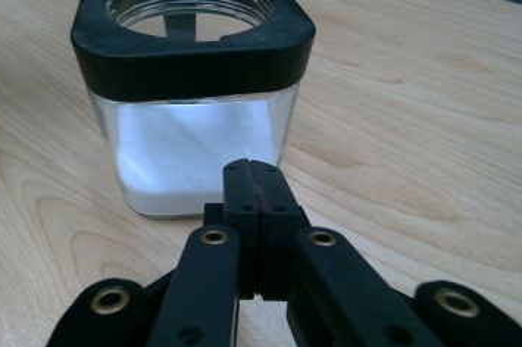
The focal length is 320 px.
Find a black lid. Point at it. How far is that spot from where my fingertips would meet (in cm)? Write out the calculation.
Where the fingertips would meet: at (248, 201), depth: about 11.2 cm
Black lid: at (140, 68), depth: about 8.4 cm
Forward = object depth - fingertip depth = 8.4 - 11.2 = -2.8 cm
Right of the fingertips: about -3.1 cm
Down from the fingertips: about -3.7 cm
Straight-line distance = sqrt(forward^2 + right^2 + down^2) = sqrt((-2.8)^2 + (-3.1)^2 + (-3.7)^2) = 5.6 cm
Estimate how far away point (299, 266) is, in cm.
7.2
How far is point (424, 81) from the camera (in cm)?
22.8
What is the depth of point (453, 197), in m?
0.158
